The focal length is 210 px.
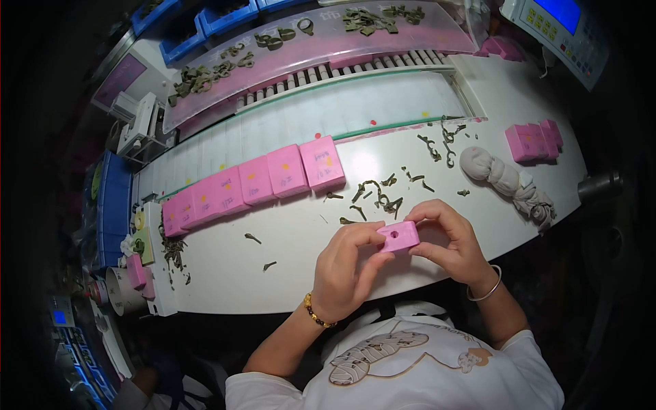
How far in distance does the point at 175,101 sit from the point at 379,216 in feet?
1.42

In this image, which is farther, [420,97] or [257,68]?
[420,97]

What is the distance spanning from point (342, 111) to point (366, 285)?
0.907 ft

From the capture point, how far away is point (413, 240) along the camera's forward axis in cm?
23.1

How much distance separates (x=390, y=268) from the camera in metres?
0.30

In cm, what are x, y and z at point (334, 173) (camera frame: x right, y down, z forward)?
(0.5, -4.6, 29.8)

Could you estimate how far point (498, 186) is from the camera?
26.6 cm

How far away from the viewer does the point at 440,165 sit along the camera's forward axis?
0.31m

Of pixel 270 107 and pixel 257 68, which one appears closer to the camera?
pixel 257 68

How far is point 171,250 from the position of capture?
0.35m

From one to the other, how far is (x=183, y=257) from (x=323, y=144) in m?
0.36

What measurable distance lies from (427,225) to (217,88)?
15.83 inches

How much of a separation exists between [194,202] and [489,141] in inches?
22.37

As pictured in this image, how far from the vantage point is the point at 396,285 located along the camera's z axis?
291 mm

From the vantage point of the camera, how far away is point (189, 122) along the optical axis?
1.285 feet

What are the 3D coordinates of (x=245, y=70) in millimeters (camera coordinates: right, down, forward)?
(-142, -224, 273)

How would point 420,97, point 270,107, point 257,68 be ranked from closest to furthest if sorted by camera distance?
point 257,68
point 420,97
point 270,107

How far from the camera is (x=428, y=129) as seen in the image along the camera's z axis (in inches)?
12.66

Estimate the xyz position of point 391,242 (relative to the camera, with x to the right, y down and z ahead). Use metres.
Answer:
(0.072, 0.043, 0.236)

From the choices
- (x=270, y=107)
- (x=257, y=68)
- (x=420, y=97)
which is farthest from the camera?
(x=270, y=107)

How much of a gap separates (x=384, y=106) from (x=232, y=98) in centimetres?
31.9

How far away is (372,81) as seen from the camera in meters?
0.34
